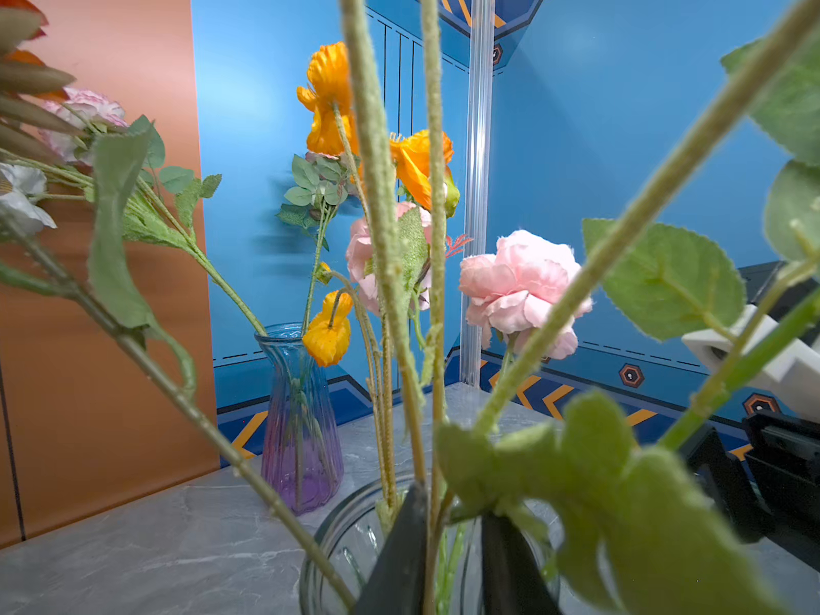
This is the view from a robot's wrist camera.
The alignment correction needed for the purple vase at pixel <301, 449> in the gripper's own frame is 19.7 centimetres left and 27.7 centimetres down.
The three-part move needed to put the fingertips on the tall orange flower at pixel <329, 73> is 6.7 centimetres left, 10.8 centimetres up and 16.5 centimetres forward.
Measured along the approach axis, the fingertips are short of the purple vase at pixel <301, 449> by 26.3 centimetres.
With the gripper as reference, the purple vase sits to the left.
